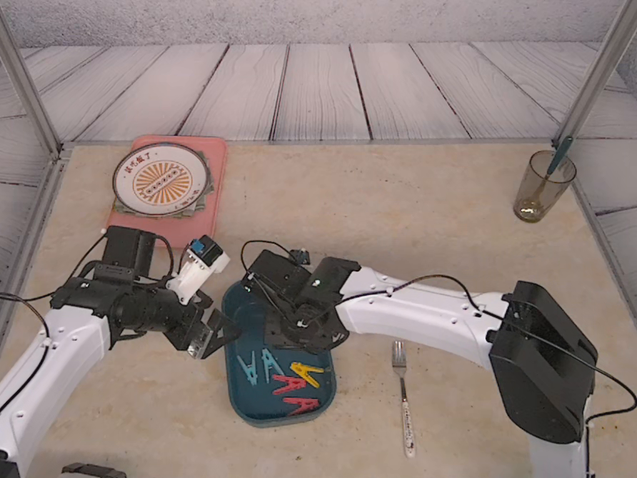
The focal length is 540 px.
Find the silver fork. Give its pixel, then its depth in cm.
(400, 364), 90.5 cm
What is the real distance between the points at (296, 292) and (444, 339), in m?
0.206
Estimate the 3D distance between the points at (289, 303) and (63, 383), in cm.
27.3
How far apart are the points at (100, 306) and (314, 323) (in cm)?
23.9
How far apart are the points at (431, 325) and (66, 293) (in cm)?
39.3
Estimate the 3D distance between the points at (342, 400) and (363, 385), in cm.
4.2
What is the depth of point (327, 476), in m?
0.795
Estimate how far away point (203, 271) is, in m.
0.742
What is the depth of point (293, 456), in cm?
81.5
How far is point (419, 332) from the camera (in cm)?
54.7
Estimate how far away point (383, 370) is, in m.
0.901
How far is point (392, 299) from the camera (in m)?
0.573
